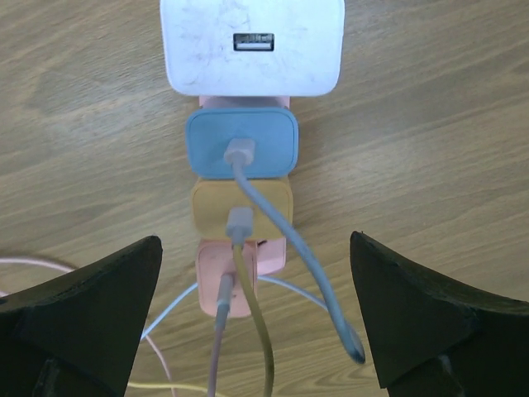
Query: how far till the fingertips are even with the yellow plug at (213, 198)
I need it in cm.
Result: 1.4 cm
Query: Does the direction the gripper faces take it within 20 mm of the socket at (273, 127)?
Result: No
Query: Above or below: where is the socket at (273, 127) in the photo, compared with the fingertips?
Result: Above
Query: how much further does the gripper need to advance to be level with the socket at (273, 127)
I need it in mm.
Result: 30 mm
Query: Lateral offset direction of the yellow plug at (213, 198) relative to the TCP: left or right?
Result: Left
